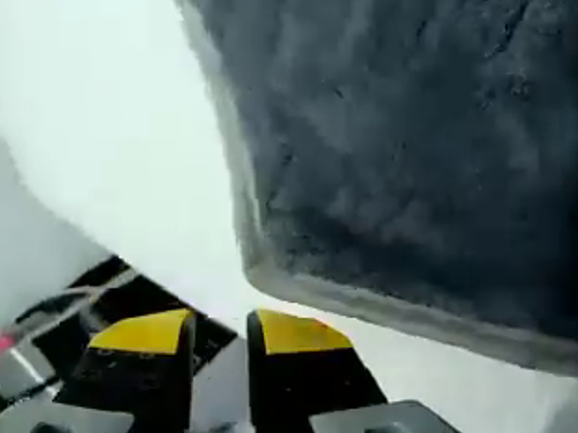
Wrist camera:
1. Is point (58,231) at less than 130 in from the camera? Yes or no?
Yes
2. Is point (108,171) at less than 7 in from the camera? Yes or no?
No
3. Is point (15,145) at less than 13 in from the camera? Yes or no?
No
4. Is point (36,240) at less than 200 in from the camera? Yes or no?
Yes
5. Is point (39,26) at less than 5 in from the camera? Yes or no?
No
